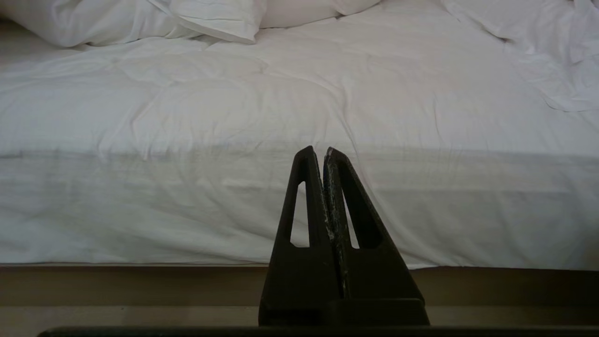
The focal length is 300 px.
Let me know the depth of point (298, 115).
Maybe 422 millimetres.
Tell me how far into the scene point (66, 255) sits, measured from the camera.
It's about 511 millimetres away.
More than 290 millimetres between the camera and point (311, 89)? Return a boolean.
True
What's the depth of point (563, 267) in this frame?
487 millimetres or so.
